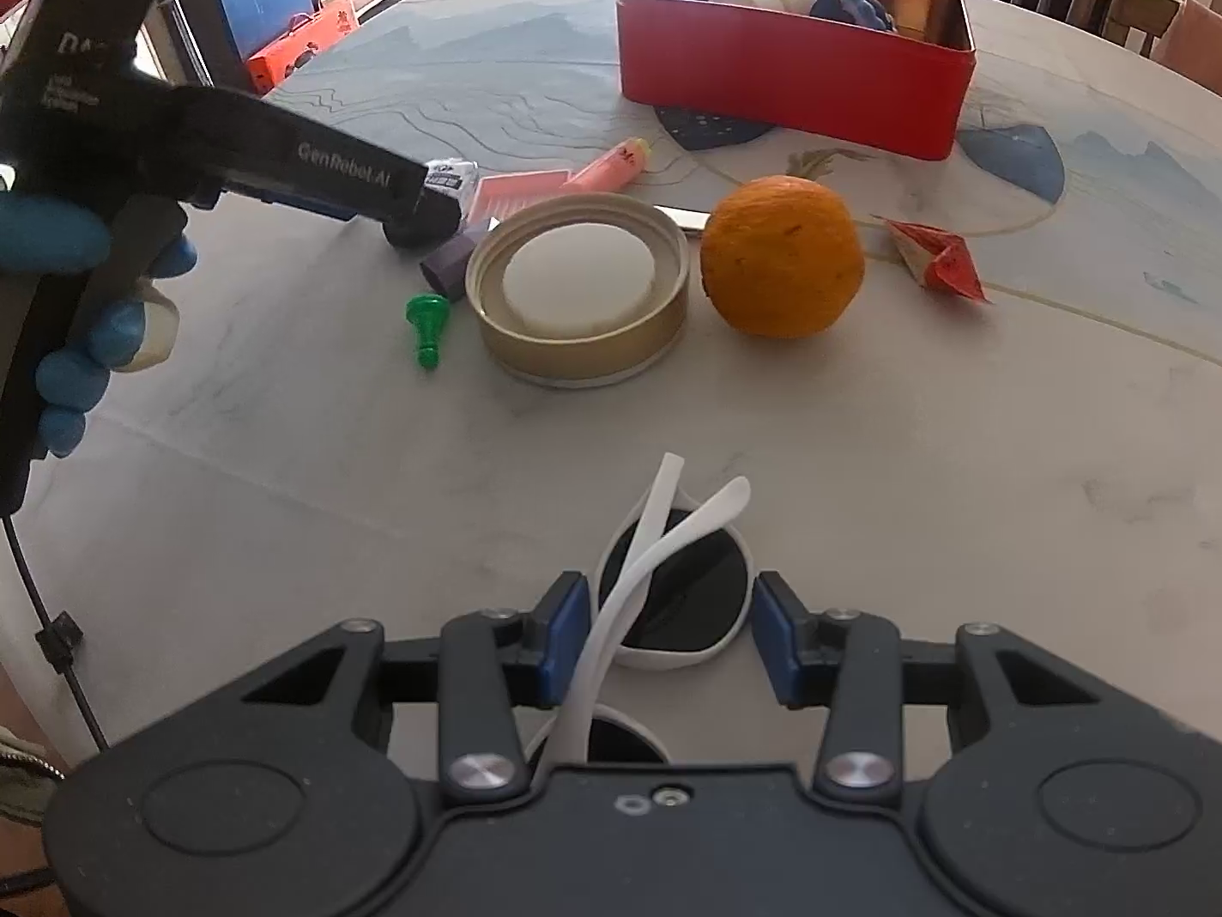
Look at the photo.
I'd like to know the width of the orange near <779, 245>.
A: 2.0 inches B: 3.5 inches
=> A: 2.0 inches
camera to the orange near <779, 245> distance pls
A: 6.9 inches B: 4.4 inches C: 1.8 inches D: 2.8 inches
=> A: 6.9 inches
